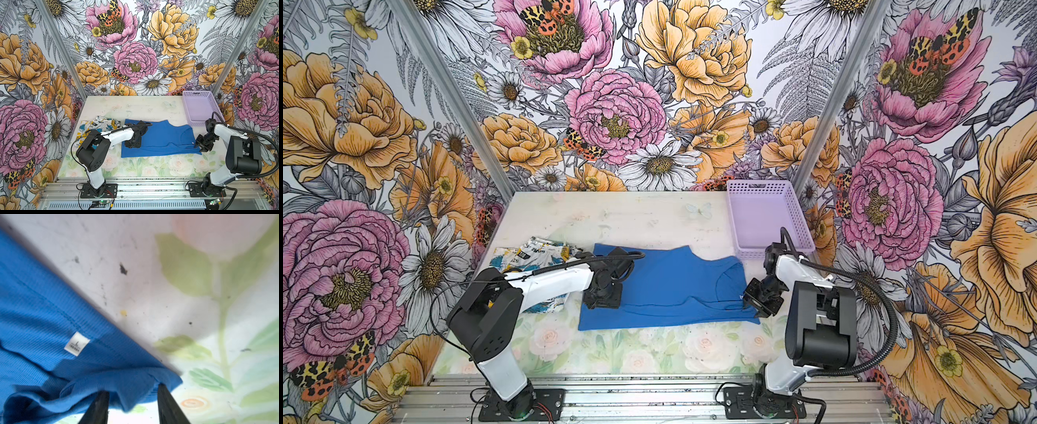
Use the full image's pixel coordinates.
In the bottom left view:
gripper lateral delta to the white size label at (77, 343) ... left: 1.8 in
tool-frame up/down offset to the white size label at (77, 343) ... up: 1.0 in
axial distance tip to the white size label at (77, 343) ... 0.8 in
